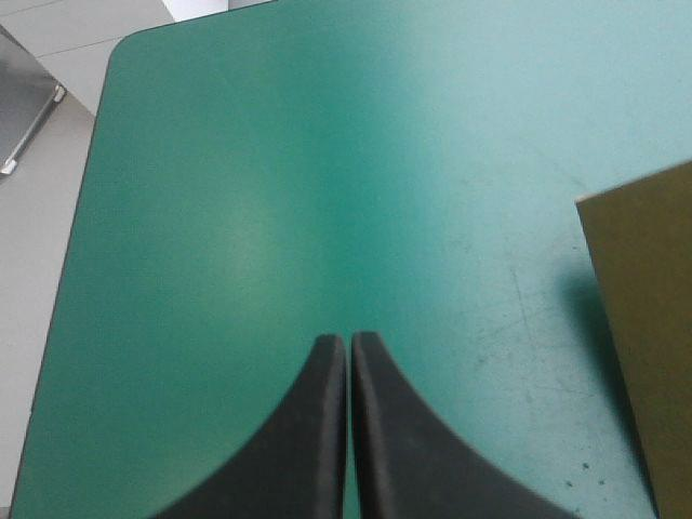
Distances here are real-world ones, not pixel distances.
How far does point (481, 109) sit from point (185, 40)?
0.30 m

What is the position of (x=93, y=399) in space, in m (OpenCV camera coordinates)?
(-0.168, 0.113, 0.366)

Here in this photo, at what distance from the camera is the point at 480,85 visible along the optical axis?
1.357 feet

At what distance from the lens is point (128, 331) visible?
38.5 centimetres

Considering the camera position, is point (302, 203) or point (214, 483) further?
point (302, 203)

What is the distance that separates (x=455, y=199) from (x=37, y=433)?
32.6 centimetres

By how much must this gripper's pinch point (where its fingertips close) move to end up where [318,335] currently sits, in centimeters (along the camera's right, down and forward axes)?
(-1.7, 3.7, 23.4)

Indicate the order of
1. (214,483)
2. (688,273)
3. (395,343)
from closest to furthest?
(214,483), (688,273), (395,343)

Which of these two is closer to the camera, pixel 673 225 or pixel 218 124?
pixel 673 225

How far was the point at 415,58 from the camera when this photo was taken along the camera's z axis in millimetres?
442

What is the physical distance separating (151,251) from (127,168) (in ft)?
0.30

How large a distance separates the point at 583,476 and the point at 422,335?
114 millimetres

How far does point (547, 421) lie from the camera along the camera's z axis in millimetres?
306

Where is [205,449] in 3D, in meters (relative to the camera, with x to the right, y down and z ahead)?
(-0.084, 0.135, 0.335)

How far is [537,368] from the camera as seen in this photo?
31.7 centimetres

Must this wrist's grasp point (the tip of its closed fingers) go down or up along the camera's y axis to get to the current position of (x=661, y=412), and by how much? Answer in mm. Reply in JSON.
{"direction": "down", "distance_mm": 58}

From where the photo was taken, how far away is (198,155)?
450mm

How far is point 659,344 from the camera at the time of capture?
26.5 cm

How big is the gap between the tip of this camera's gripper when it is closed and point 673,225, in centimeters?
20.1

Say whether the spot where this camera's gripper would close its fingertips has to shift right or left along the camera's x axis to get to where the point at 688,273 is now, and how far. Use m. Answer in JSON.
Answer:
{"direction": "right", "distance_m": 0.155}

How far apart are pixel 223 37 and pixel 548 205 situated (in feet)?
1.11

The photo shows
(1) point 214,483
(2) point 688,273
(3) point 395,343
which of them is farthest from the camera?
(3) point 395,343

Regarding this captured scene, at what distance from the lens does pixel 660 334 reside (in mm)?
264

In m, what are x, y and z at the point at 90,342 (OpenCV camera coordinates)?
(-0.181, 0.079, 0.388)

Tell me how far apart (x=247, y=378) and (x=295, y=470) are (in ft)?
0.97

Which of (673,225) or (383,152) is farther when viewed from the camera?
(383,152)

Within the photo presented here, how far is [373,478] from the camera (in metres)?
0.07
